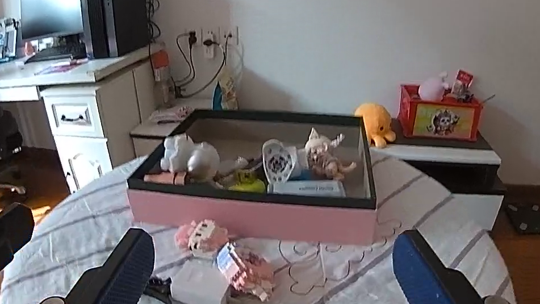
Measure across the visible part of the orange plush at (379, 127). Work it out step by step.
True size ≈ 16.9 cm
Endpoints: (366, 103), (387, 142)
Apparent size = √((387 − 366)² + (142 − 103)²) = 44 px
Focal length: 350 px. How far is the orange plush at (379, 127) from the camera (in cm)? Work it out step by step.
Distance from the camera = focal length × true size / apparent size = 350 × 16.9 / 44 = 134.4 cm
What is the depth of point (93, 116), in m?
1.155
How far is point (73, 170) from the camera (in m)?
1.298
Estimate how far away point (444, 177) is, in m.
1.219
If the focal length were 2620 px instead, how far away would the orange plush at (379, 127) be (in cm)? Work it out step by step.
Distance from the camera = focal length × true size / apparent size = 2620 × 16.9 / 44 = 1006.3 cm
